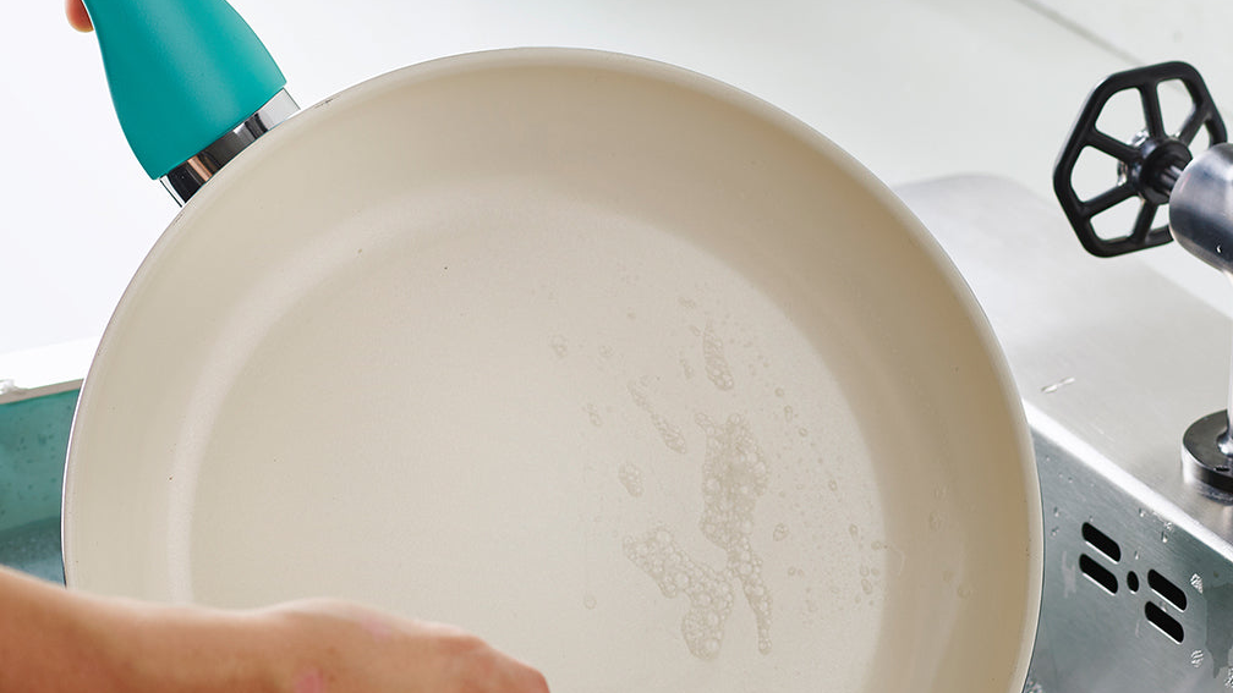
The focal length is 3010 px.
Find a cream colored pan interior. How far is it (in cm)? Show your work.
Position in the image: (599, 433)
Endpoints: (159, 242), (1033, 623)
Apparent span = √((1033 − 159)² + (623 − 242)²) = 953 px
Real span ≈ 27.8 cm
Distance = focal length × real span ÷ apparent span = 3010 × 27.8 ÷ 953 = 87.8 cm
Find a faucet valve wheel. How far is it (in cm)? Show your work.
Position in the image: (1135, 155)
Endpoints: (1085, 246), (1187, 62)
Apparent span = √((1187 − 1085)² + (246 − 62)²) = 210 px
Real span ≈ 6.6 cm
Distance = focal length × real span ÷ apparent span = 3010 × 6.6 ÷ 210 = 94.6 cm
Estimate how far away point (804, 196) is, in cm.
88.5
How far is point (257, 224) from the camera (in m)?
0.838
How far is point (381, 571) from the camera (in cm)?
85.3
